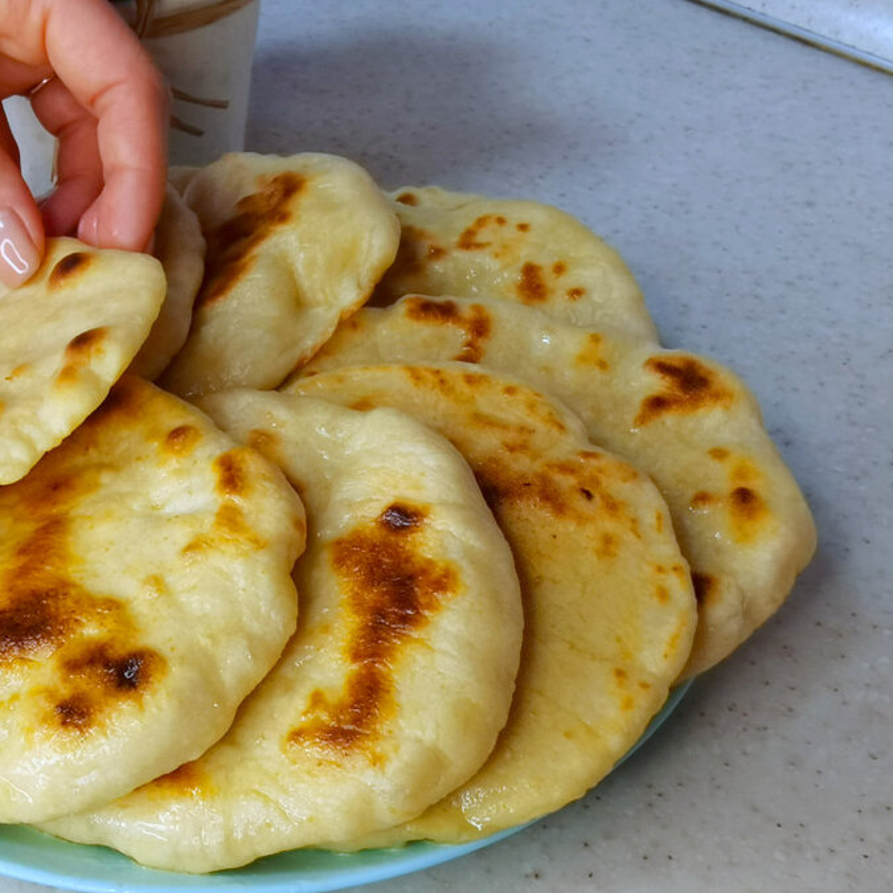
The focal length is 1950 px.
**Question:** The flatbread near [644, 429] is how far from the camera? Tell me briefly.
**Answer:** Depth: 50.2cm.

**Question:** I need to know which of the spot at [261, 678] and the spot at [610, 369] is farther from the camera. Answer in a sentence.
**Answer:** The spot at [610, 369] is the farther one.

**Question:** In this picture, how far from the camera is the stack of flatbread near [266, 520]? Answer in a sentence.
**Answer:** That's 43.4cm.

